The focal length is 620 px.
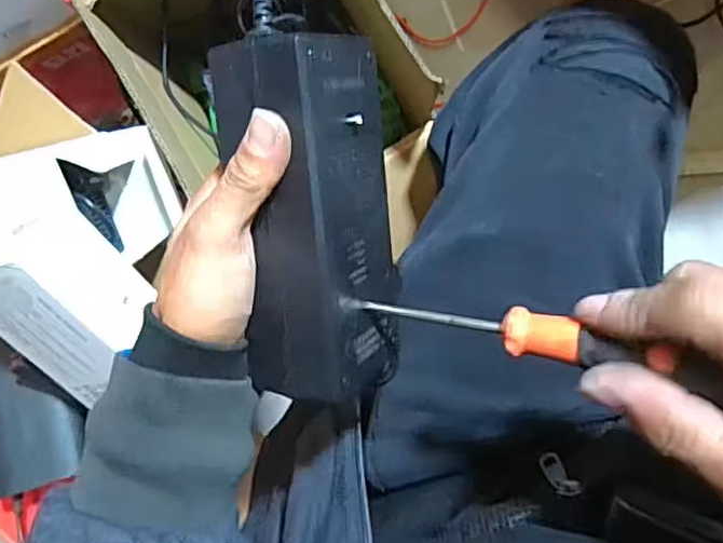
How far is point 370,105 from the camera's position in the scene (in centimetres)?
30.9

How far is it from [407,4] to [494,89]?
460 millimetres

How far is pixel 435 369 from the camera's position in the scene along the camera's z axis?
0.46 m

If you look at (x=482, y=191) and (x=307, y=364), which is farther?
(x=482, y=191)

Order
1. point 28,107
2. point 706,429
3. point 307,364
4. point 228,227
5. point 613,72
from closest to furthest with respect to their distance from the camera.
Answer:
point 706,429 → point 228,227 → point 307,364 → point 613,72 → point 28,107

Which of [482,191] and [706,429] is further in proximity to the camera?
[482,191]

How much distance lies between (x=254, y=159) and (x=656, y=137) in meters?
0.28

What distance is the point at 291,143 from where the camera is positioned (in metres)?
0.27

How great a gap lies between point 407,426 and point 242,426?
162mm

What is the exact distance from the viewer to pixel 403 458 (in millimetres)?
447

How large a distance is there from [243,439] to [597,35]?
33.2 cm

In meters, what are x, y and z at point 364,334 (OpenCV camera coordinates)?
(0.001, 0.030, 0.321)

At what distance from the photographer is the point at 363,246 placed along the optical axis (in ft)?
1.04

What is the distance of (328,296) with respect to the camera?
29.4 cm

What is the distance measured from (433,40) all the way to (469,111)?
1.365 feet

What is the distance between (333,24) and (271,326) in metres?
0.52

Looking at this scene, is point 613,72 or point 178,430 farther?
point 613,72

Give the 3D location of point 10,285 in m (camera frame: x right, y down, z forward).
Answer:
(-0.265, 0.010, 0.458)

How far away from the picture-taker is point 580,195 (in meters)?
0.41

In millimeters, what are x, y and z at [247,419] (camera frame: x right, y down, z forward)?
(-59, 75, 328)

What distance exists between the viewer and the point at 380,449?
17.74 inches

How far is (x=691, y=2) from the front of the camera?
813 mm

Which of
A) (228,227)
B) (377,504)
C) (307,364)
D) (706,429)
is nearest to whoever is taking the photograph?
(706,429)
